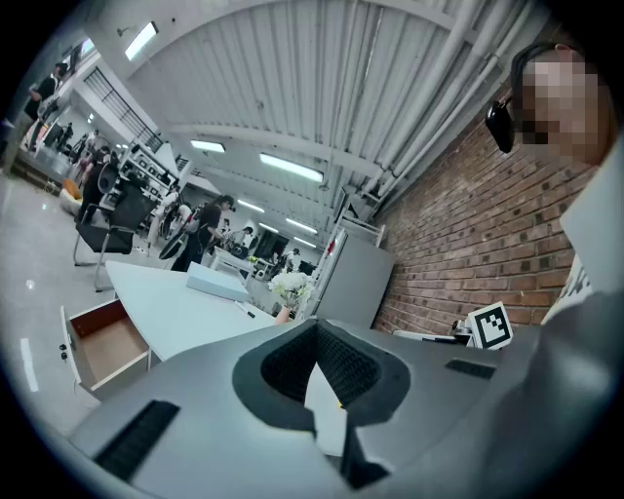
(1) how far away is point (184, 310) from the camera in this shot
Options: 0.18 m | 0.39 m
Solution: 0.39 m
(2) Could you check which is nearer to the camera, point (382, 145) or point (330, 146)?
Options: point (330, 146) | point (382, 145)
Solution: point (382, 145)
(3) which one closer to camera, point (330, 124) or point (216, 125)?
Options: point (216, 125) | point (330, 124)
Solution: point (330, 124)
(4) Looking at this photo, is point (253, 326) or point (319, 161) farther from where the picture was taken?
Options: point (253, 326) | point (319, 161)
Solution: point (319, 161)
